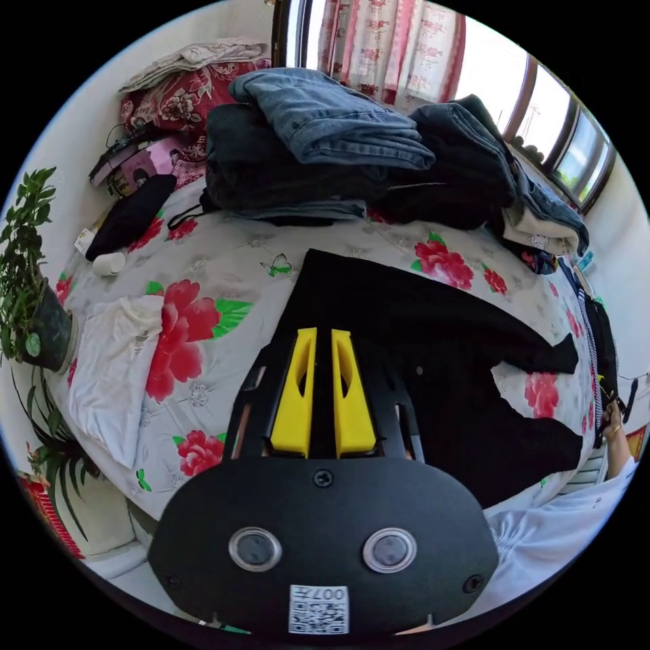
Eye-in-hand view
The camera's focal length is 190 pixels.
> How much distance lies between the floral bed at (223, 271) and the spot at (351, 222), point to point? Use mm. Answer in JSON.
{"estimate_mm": 314}
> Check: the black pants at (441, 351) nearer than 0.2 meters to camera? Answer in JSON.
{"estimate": false}
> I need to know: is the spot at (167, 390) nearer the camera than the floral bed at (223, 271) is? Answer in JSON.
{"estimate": true}
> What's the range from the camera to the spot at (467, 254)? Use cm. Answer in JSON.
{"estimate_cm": 42.4}
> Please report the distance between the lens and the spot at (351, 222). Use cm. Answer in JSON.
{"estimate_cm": 42.2}
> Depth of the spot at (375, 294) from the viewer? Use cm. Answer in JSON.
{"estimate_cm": 32.6}
